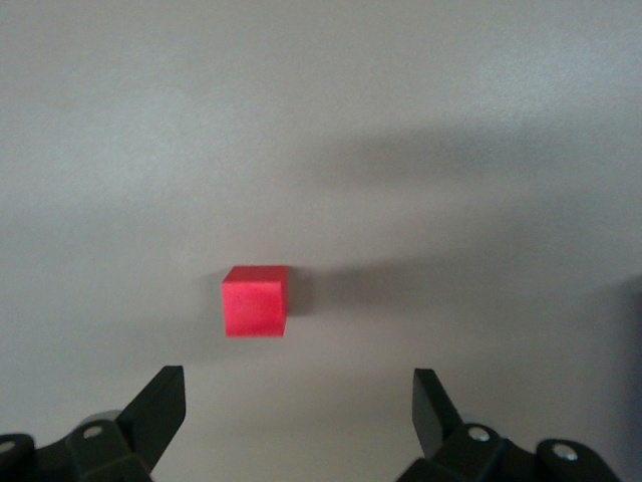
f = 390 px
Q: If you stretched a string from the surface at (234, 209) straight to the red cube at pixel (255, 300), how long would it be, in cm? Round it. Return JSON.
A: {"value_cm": 6}
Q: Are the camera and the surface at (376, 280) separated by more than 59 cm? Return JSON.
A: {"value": false}
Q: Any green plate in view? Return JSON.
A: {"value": false}
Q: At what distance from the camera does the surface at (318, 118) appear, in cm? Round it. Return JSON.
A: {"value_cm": 23}
